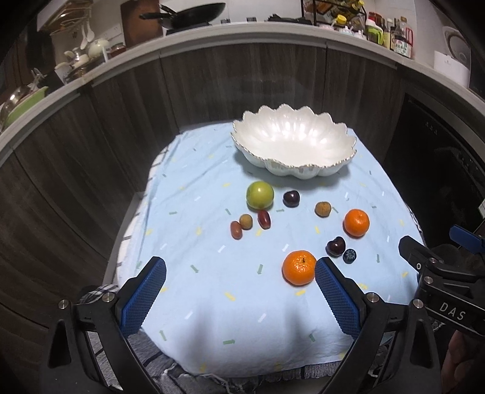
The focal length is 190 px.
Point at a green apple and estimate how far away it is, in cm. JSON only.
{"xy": [259, 195], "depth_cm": 30.0}
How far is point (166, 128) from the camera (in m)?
0.696
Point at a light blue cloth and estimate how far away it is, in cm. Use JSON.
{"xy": [212, 287], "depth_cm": 23.9}
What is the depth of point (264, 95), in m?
0.601
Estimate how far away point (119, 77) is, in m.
0.481
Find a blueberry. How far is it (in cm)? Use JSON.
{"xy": [350, 255], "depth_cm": 23.7}
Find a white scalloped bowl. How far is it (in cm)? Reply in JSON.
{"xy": [291, 143], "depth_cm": 45.5}
